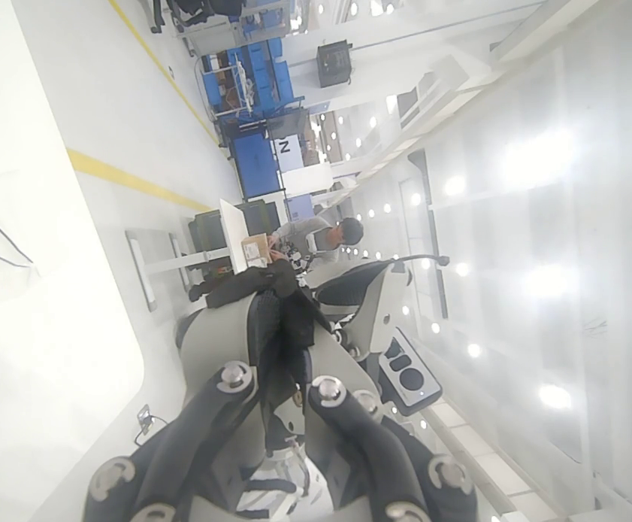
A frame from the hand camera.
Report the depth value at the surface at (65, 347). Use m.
around 0.35 meters

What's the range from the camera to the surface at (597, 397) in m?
around 4.45 meters

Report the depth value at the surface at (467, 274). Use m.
around 6.18 meters

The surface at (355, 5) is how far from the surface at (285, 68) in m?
around 1.53 meters

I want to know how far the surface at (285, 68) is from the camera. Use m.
around 5.99 meters

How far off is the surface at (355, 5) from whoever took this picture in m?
around 6.19 meters

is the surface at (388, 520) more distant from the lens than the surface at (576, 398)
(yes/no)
no

